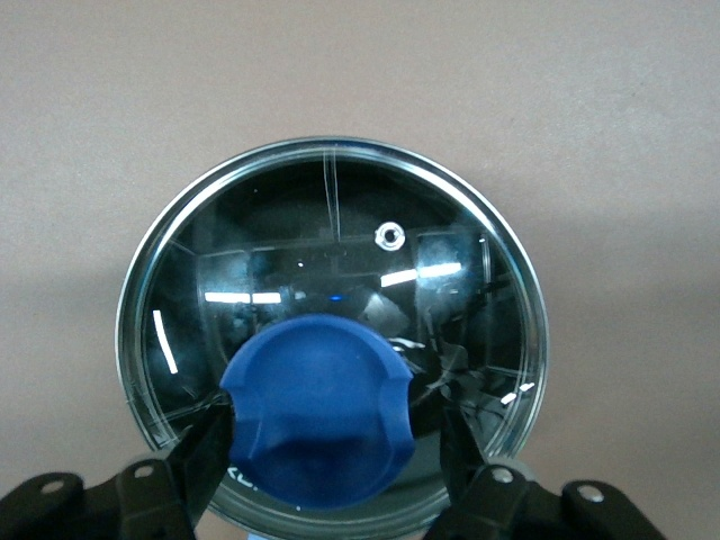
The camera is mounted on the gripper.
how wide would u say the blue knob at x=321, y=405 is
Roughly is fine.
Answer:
Probably around 5cm.
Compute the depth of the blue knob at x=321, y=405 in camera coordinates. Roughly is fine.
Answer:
13cm or so.
